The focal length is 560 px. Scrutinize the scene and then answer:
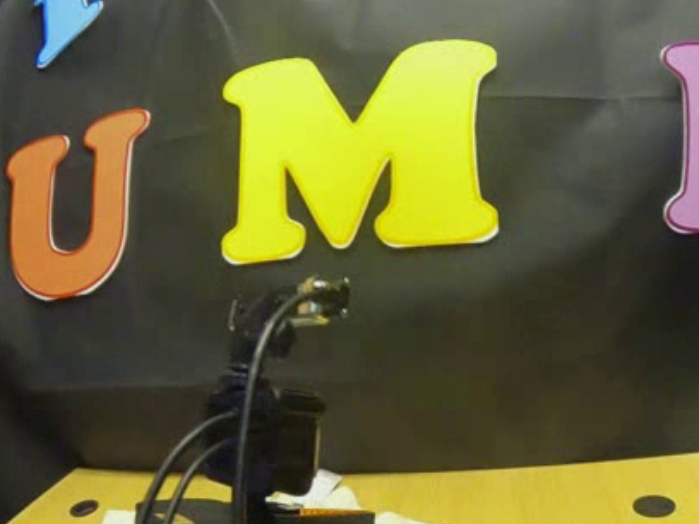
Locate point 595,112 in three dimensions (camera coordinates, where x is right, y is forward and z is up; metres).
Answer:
(0.295, 0.646, 0.235)

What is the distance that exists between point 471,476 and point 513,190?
1.472 feet

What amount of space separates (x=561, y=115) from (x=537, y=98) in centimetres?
4.1

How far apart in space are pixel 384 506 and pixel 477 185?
1.596ft

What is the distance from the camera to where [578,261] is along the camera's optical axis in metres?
0.65

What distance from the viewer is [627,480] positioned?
596mm

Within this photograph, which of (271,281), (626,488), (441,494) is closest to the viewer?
(626,488)

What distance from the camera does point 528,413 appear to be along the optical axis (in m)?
0.69

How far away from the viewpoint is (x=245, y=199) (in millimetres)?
762

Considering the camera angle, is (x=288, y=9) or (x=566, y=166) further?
(x=288, y=9)

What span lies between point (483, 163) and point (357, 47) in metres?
0.27

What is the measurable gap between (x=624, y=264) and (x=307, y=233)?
0.42 meters

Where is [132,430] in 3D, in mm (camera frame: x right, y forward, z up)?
(-386, 836, -275)

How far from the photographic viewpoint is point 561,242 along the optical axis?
2.154 ft

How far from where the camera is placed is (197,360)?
2.597ft

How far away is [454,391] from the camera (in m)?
0.71

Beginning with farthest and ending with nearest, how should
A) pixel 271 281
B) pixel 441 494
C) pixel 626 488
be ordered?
1. pixel 271 281
2. pixel 441 494
3. pixel 626 488

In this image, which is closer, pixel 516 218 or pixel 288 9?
pixel 516 218

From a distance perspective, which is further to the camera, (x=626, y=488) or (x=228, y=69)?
(x=228, y=69)

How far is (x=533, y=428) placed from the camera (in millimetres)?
693

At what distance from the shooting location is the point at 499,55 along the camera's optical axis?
68.2 centimetres

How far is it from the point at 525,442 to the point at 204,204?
603 millimetres

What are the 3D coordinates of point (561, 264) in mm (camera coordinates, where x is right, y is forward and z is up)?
(266, 659, 0)
